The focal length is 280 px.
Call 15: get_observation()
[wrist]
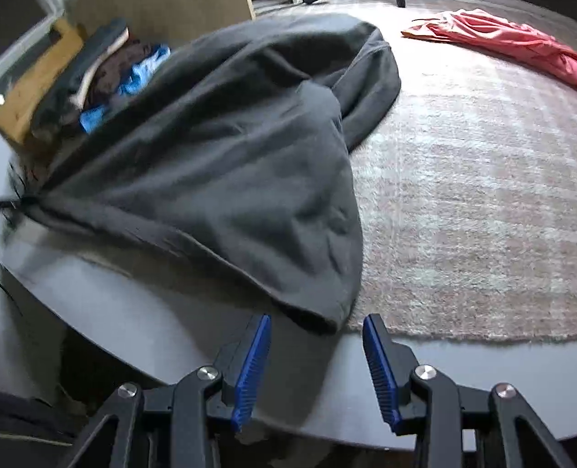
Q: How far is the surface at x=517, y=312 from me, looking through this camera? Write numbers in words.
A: thirteen centimetres
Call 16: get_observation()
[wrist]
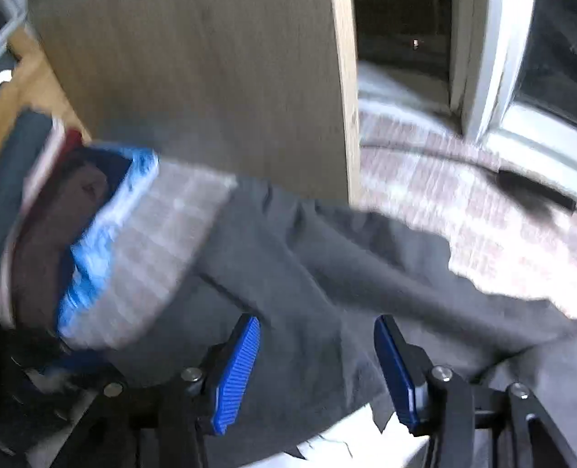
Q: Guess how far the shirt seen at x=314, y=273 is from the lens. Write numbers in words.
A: nineteen centimetres
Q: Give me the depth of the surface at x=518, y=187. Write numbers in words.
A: nineteen centimetres
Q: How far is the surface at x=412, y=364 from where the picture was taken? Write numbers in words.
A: eight centimetres
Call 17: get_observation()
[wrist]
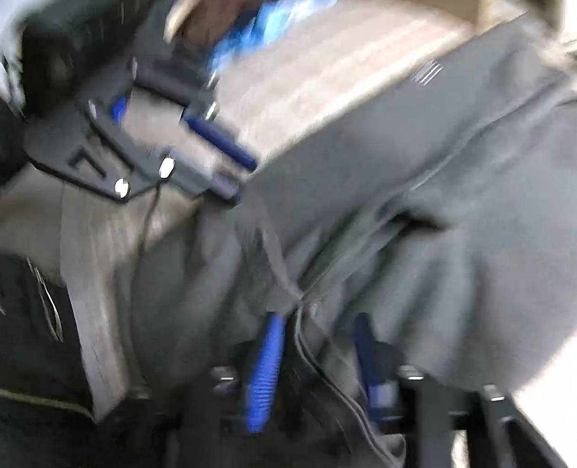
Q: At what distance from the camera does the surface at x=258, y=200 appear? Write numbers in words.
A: eighteen centimetres
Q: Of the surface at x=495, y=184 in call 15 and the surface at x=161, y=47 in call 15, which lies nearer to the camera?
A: the surface at x=495, y=184 in call 15
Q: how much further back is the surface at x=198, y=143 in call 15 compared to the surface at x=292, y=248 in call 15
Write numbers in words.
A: seven centimetres
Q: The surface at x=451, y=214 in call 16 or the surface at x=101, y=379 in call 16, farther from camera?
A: the surface at x=451, y=214 in call 16
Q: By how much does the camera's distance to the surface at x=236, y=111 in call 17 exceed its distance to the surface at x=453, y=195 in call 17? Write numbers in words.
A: twelve centimetres
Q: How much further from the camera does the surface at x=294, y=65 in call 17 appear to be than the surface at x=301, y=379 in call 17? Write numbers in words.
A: twelve centimetres
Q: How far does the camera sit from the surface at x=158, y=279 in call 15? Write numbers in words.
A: twenty-three centimetres
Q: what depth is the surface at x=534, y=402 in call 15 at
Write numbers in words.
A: ten centimetres
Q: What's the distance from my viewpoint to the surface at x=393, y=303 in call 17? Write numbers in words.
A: thirteen centimetres
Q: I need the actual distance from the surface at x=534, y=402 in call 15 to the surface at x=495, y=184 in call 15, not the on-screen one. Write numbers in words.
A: seventeen centimetres
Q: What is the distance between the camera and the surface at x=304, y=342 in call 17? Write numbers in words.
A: thirteen centimetres
